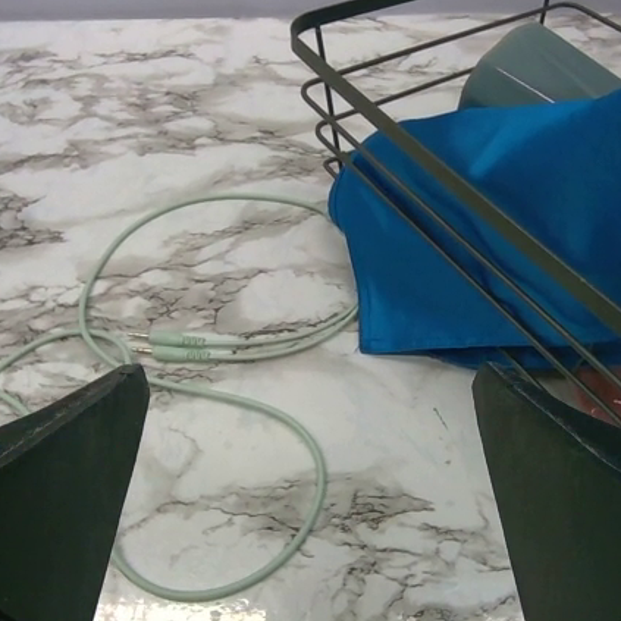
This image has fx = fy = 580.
The grey-green cup at (533,66), left or right of the fingertips, and how much in mm?
Roughly 124 mm right.
Is the bright blue cloth at (592,198) within 50 mm of the gripper's line of approach?
Nope.
What distance along the pointing axis separates the jaws from the grey-green cup at (533,66) in mm?
About 234 mm, forward only.
How much farther forward along the approach axis is the bright blue cloth at (592,198) than the fingertips in mm?
Roughly 88 mm ahead of the tips.
